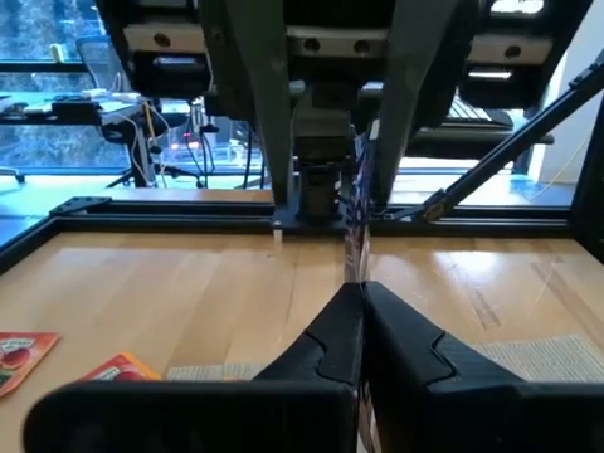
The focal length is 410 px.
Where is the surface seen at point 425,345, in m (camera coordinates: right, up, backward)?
(0.021, -0.020, -0.068)

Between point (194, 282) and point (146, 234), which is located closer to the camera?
point (194, 282)

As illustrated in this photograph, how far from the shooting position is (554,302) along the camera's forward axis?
1.356 ft

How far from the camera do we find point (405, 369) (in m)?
0.07

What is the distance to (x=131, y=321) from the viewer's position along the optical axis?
40.2 cm

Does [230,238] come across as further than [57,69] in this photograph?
No

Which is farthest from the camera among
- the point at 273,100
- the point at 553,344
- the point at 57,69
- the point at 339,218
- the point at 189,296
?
the point at 57,69

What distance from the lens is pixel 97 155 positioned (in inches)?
129.02

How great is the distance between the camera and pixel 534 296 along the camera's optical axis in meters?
0.43

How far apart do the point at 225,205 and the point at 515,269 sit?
0.40 m

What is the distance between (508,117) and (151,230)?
2.490ft

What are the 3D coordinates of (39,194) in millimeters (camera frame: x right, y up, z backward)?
(-1952, 239, -3136)

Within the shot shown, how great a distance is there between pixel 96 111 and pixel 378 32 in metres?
1.79

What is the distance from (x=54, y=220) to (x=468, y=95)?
57.3cm

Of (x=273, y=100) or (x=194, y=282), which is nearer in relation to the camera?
(x=273, y=100)

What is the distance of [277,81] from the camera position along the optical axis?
0.475 feet

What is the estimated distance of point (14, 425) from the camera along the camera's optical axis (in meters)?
0.30

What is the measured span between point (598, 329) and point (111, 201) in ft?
2.11

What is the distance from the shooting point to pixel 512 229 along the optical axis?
1.794ft

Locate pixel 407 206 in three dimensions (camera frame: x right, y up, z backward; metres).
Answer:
(0.154, 0.028, -0.587)

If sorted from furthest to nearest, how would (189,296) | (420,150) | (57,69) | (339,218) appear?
(57,69) > (420,150) > (339,218) > (189,296)

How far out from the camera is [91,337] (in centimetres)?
38.2

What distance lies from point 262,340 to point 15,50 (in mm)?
3669
